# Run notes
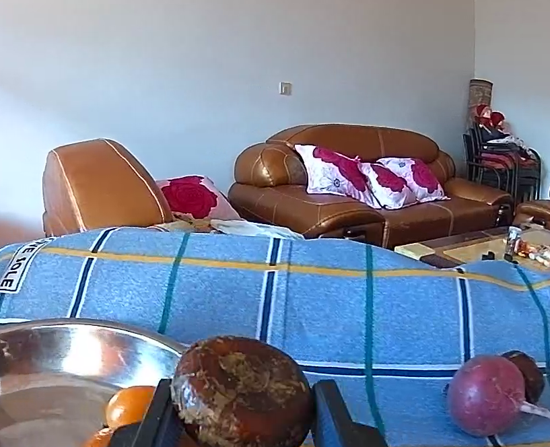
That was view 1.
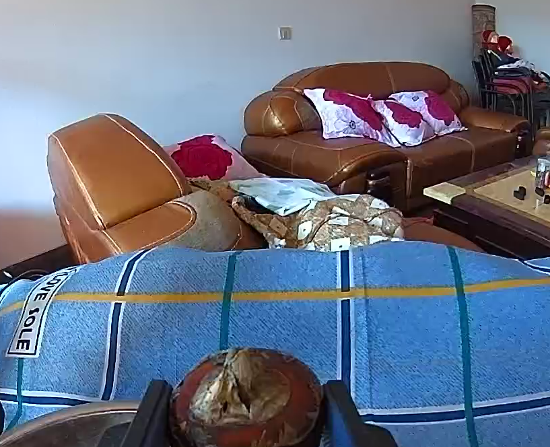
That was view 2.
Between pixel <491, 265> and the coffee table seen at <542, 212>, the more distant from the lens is the coffee table seen at <542, 212>.
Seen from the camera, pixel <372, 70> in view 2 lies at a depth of 281.1 cm.
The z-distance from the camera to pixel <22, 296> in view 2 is 30.0 cm.
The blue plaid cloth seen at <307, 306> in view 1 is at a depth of 30.9 cm.
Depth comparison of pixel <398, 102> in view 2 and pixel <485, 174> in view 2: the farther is pixel <398, 102> in view 2.
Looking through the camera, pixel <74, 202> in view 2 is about 126.9 cm away.
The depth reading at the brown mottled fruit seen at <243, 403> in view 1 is 9.7 cm.
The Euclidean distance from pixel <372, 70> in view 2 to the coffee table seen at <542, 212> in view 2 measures 188.0 cm.
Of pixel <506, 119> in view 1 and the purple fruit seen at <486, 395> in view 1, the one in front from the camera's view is the purple fruit seen at <486, 395> in view 1.
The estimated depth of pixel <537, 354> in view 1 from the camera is 27.5 cm.
